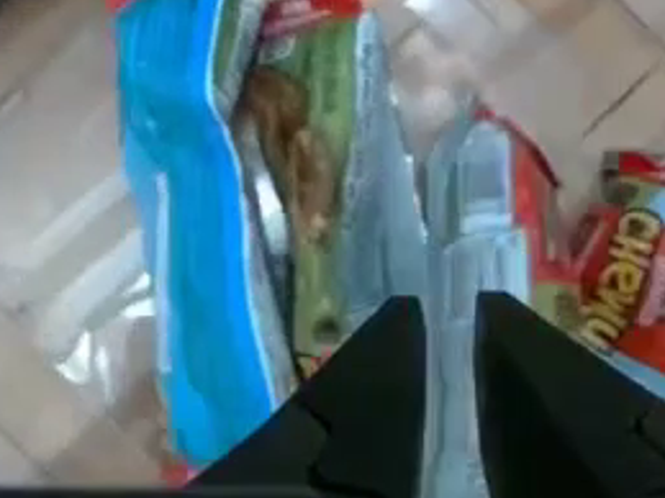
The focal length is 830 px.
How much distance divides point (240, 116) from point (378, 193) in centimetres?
3.6

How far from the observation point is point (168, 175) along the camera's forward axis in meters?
0.186

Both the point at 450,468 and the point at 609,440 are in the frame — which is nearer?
the point at 609,440

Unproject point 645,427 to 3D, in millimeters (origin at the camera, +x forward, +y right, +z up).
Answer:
(69, 26, -15)

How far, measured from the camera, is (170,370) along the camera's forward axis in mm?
190

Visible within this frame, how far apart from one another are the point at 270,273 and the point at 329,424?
0.115 m

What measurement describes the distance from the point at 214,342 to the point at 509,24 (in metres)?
0.111

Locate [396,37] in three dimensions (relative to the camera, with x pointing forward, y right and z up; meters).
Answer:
(0.213, 0.017, 0.055)

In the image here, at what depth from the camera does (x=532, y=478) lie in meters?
0.079

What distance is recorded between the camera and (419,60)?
8.37 inches

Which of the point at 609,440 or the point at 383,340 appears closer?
the point at 609,440

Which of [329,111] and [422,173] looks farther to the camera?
[422,173]

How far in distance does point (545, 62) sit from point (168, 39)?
9.7 centimetres

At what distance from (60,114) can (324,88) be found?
0.072 m

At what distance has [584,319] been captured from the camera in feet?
0.615

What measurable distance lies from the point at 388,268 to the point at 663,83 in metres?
0.095

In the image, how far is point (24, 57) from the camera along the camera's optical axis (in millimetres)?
211

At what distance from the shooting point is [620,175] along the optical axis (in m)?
0.195

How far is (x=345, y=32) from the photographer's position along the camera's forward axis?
7.29 inches

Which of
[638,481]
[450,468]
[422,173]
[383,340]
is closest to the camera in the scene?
[638,481]

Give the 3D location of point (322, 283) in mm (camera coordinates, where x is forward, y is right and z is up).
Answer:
(183, -2, -7)

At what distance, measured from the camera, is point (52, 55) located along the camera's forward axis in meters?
0.211

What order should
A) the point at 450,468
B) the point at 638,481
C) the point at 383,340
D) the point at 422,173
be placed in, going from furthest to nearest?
the point at 422,173 > the point at 450,468 > the point at 383,340 > the point at 638,481
